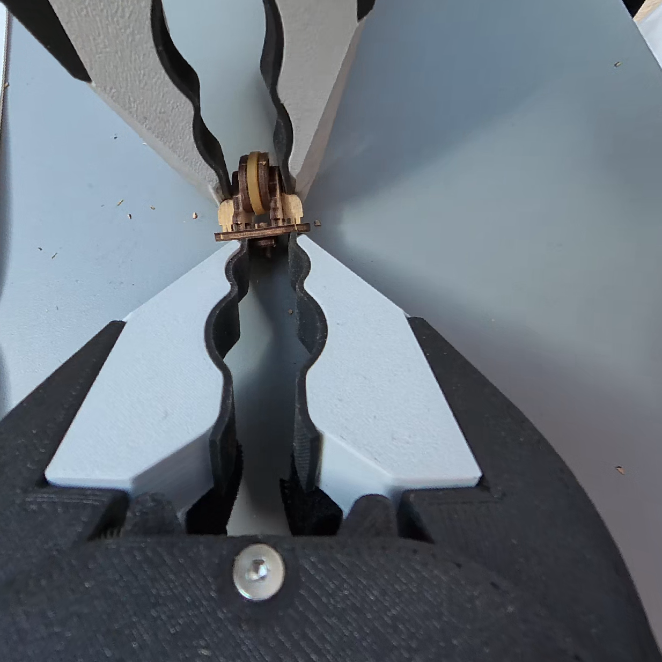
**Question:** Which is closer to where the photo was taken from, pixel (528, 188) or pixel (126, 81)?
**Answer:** Pixel (126, 81)

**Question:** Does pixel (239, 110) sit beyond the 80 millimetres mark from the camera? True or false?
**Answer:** True

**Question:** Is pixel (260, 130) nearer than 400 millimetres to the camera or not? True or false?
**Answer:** True

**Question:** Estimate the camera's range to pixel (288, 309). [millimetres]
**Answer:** 150 millimetres

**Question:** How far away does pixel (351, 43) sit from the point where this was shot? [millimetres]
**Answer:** 97 millimetres

